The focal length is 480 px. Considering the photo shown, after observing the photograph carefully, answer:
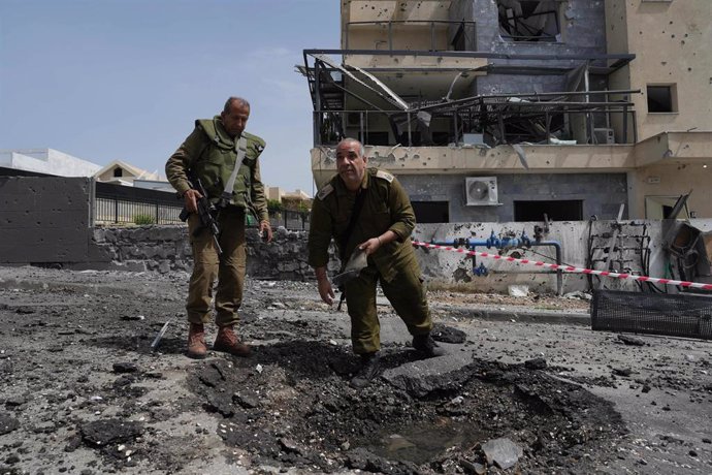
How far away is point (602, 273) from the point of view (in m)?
7.05

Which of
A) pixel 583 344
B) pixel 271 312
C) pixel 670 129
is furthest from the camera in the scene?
pixel 670 129

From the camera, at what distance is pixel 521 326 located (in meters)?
6.58

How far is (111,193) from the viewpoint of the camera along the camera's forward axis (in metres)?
13.4

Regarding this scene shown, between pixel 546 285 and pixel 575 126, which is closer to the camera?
pixel 546 285

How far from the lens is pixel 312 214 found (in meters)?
3.49

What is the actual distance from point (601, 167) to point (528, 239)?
5.79 meters

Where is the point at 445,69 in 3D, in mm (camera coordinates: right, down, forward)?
(2752, -5169, 14734)

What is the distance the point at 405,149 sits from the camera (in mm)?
13250

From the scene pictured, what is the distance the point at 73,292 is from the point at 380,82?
1092 cm

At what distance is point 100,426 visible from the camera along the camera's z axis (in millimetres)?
2258

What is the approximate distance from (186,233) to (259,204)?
674cm

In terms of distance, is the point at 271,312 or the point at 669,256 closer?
the point at 271,312

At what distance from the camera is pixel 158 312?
5.51m

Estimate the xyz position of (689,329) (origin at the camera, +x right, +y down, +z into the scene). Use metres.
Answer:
(3.87, 1.07, 5.54)

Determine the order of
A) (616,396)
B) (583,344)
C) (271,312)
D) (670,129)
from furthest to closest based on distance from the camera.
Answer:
(670,129) > (271,312) > (583,344) > (616,396)

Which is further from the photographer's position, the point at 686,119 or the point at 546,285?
the point at 686,119

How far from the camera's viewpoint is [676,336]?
5.60 m

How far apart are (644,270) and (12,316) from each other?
412 inches

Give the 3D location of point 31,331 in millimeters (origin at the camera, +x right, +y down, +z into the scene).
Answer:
(-2795, 813, 4117)

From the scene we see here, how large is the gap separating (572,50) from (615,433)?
1615cm

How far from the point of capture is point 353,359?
11.9 feet

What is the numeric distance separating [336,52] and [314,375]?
38.8ft
